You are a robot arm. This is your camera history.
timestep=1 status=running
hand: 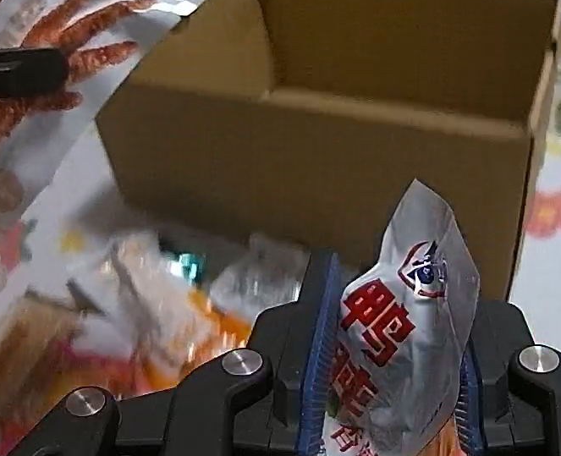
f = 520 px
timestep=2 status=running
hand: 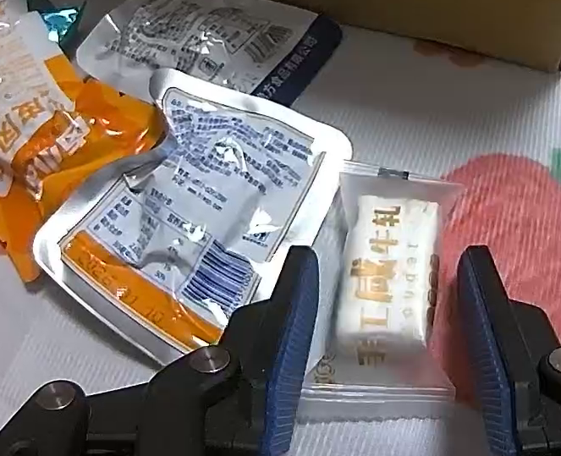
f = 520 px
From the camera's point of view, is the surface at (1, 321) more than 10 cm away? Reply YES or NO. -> YES
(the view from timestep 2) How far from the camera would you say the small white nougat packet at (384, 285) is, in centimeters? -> It's 11.3 cm away.
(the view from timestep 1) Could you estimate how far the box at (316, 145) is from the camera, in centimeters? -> Somewhere near 26.4 cm.
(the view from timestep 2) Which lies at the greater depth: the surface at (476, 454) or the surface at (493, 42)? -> It's the surface at (493, 42).
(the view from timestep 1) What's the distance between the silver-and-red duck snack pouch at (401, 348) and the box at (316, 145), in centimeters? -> They're about 17.6 cm apart.
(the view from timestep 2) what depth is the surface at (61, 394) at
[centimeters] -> Looks like 7.9 cm.
